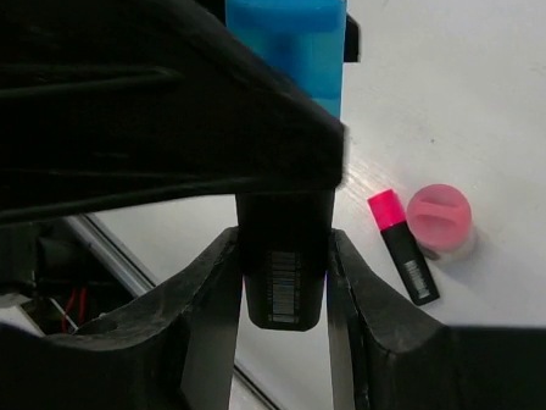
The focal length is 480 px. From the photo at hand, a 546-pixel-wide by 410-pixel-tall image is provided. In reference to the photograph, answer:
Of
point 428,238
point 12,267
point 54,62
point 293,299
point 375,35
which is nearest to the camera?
point 54,62

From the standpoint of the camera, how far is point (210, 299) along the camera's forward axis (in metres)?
0.096

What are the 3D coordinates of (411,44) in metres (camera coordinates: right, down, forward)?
(0.138, -0.160, 0.462)

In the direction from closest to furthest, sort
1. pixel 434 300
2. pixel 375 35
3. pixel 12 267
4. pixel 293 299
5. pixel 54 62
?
pixel 54 62
pixel 293 299
pixel 434 300
pixel 12 267
pixel 375 35

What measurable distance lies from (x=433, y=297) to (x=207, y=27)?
0.372m

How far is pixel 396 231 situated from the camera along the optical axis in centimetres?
41.9

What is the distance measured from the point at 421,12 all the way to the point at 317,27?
1.390ft

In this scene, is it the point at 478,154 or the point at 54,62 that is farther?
the point at 478,154

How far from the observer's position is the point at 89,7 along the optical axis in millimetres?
78

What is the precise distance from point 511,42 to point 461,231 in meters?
0.233

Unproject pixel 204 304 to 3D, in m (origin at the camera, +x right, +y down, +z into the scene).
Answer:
(-0.013, 0.019, 0.092)

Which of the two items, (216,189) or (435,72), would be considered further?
(435,72)

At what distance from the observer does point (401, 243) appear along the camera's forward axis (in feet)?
1.368

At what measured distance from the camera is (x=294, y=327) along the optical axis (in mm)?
156

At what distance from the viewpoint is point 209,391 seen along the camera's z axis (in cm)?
9.7

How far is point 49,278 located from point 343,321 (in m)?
0.494

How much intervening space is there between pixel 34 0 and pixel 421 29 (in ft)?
1.472

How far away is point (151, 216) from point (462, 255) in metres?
0.328

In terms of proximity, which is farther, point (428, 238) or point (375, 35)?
point (375, 35)

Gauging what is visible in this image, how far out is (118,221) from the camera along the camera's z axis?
0.557 metres

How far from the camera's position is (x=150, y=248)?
0.534m

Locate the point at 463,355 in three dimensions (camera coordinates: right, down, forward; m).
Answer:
(0.013, 0.010, 0.033)

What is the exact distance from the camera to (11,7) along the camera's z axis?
79 millimetres
